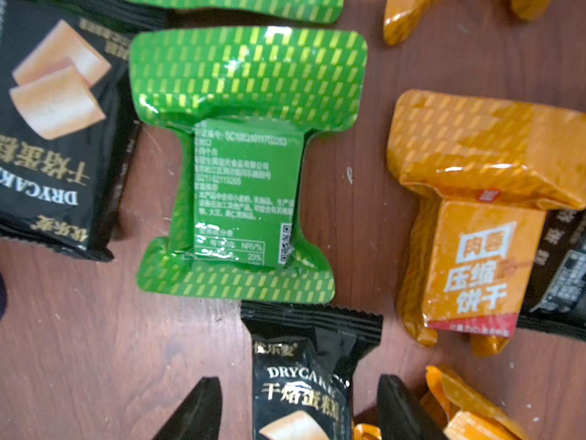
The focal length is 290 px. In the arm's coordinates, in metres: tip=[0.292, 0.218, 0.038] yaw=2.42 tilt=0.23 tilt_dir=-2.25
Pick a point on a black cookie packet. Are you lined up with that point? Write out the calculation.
Black cookie packet: at (58, 124)
Spot straight below the gripper: (306, 380)
Gap right in the picture: about -0.076 m
Gap up in the picture: about 0.080 m
Picture right, in the arm's axes = (cos(yaw), sin(yaw)) = (cos(2.42), sin(2.42)) = (-0.751, 0.661)
Picture up, in the arm's axes = (-sin(yaw), cos(yaw)) = (-0.661, -0.751)
Move = gap right * picture right + gap up * picture up = -0.076 * (-0.751, 0.661) + 0.080 * (-0.661, -0.751) = (0.004, -0.110) m
New position = tip + move = (0.292, 0.218) + (0.004, -0.110) = (0.296, 0.108) m
Distance to move = sqrt(0.004^2 + (-0.110)^2) = 0.110 m
Lined up (within 0.02 m)? 0.110 >= 0.02, so no
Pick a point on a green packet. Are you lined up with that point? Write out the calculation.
Green packet: at (247, 90)
Spot straight below the gripper: (306, 380)
Gap right in the picture: about -0.018 m
Gap up in the picture: about 0.088 m
Picture right, in the arm's axes = (cos(yaw), sin(yaw)) = (cos(2.42), sin(2.42)) = (-0.751, 0.661)
Picture up, in the arm's axes = (-sin(yaw), cos(yaw)) = (-0.661, -0.751)
Move = gap right * picture right + gap up * picture up = -0.018 * (-0.751, 0.661) + 0.088 * (-0.661, -0.751) = (-0.045, -0.078) m
New position = tip + move = (0.292, 0.218) + (-0.045, -0.078) = (0.247, 0.140) m
Distance to move = sqrt((-0.045)^2 + (-0.078)^2) = 0.090 m
Lined up (within 0.02 m)? 0.090 >= 0.02, so no
